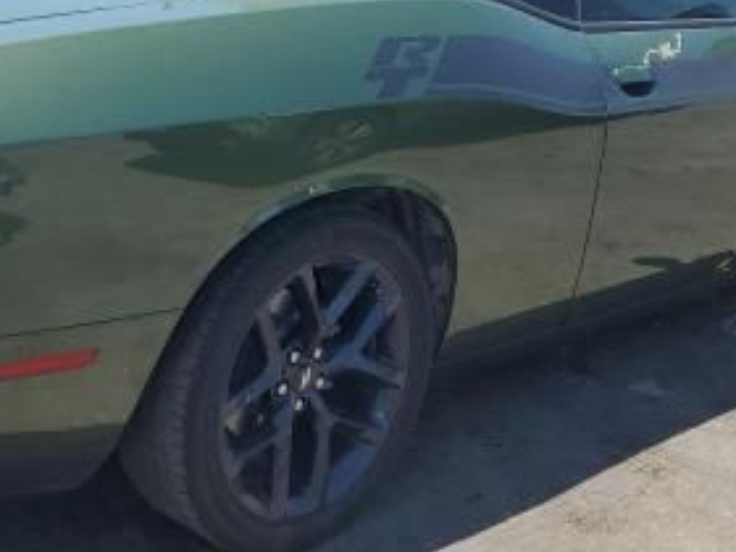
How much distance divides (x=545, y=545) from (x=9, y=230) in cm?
160

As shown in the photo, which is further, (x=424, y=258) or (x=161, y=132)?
(x=424, y=258)

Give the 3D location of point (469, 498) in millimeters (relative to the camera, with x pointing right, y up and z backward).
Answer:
(241, -535, -3537)

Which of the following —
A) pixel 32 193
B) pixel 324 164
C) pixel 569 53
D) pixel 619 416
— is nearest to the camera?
pixel 32 193

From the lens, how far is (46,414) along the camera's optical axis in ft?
8.37

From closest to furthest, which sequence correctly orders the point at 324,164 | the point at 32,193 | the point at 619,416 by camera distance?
the point at 32,193
the point at 324,164
the point at 619,416

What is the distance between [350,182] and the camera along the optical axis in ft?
9.57

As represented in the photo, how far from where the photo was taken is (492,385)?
13.8ft

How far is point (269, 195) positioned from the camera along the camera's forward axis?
276cm

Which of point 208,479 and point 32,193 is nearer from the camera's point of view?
point 32,193

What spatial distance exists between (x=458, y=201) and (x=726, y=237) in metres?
1.28

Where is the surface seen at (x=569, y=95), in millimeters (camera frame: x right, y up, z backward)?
(474, 428, -3416)

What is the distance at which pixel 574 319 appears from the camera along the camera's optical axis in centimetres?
378

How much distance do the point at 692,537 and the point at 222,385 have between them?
1324mm

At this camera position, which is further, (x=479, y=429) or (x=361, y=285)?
(x=479, y=429)

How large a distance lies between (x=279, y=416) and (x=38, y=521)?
61 centimetres

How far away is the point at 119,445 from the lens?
2895 mm

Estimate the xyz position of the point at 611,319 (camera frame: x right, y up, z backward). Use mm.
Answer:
(652, -114, -3942)

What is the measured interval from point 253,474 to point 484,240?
0.77 meters

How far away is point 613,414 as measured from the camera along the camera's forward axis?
13.5ft

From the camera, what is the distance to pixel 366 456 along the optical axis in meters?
3.28

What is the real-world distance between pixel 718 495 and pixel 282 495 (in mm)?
1251

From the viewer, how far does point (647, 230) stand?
3824 mm
